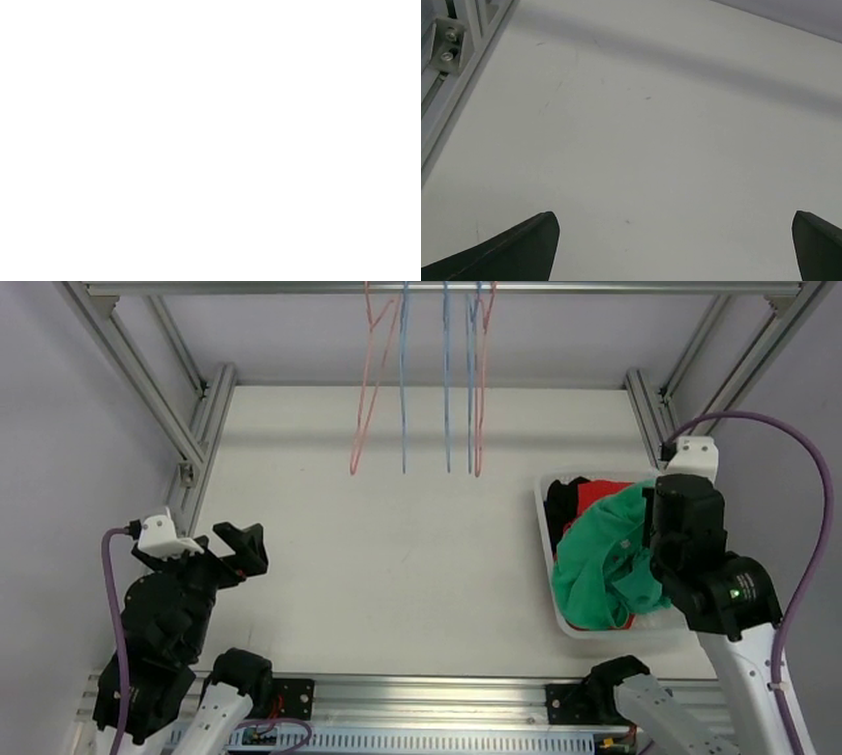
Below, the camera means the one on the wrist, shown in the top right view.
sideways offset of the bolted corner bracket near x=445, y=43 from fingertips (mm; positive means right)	-252
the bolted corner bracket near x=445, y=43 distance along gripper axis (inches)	12
